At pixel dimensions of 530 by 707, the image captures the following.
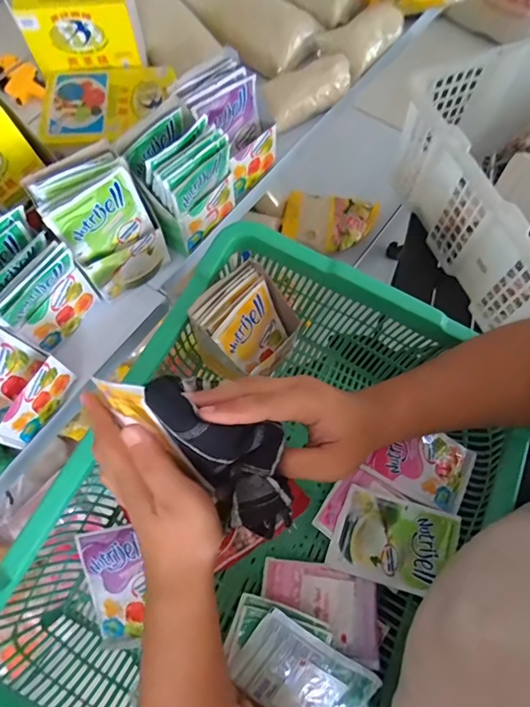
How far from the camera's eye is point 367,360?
0.496 meters

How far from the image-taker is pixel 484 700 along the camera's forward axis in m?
0.230

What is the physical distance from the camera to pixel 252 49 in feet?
1.852

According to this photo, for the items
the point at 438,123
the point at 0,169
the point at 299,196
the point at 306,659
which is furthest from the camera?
the point at 299,196

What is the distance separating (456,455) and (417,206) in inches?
14.77

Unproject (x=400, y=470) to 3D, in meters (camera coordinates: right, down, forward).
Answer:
(0.135, 0.117, 0.421)

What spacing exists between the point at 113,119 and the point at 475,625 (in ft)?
1.753

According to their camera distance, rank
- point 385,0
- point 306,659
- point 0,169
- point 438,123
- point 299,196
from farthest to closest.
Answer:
point 299,196
point 385,0
point 438,123
point 0,169
point 306,659

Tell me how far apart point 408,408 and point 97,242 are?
12.30 inches

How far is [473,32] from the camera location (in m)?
1.373

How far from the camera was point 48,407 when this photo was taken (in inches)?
15.09

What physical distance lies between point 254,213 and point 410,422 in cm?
72.5

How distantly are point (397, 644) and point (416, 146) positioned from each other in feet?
1.881

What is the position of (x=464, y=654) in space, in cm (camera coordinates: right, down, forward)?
(12.4, 18.6, 26.1)

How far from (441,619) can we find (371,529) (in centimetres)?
10.9

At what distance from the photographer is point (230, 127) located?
45.3 cm

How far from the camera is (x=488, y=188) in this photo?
0.461 metres

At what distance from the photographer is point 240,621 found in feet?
1.193

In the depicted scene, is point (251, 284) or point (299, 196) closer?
point (251, 284)

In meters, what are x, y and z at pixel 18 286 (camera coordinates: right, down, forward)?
(-0.194, -0.053, 0.332)

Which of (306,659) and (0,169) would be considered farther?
(0,169)

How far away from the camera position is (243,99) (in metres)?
0.446

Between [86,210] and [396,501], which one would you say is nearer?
[86,210]
